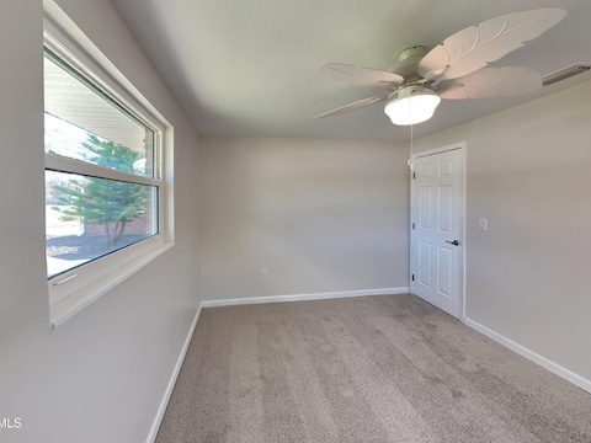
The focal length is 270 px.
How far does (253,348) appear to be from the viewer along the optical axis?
2370 millimetres

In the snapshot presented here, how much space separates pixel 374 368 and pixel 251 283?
1.78m

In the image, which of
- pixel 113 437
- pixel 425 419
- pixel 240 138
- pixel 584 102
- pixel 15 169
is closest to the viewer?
pixel 15 169

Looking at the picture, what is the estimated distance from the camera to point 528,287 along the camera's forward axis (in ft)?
7.98

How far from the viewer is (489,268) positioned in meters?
2.76

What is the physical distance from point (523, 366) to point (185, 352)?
9.13 ft

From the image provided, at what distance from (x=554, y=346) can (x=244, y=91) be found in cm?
308

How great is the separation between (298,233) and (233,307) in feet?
4.15

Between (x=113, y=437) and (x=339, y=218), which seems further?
(x=339, y=218)

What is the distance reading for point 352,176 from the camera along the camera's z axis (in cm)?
367

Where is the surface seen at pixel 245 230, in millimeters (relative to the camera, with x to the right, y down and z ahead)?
(-668, 120, 3369)

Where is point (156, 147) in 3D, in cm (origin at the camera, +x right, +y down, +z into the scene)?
(-106, -56, 192)

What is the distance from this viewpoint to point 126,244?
54.2 inches

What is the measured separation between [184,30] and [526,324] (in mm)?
3299

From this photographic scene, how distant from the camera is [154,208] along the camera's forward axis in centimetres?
186

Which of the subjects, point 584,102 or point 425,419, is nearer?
point 425,419

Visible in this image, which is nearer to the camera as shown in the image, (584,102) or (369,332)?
(584,102)

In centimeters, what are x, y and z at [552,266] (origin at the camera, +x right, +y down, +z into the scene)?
(199, 35, 227)

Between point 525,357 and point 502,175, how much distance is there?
1586mm

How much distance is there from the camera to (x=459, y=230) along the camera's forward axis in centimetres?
307

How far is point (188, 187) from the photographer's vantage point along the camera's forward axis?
2553 millimetres

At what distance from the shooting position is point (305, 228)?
3.54 metres

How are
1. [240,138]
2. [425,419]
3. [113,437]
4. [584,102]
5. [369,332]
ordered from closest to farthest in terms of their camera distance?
[113,437]
[425,419]
[584,102]
[369,332]
[240,138]
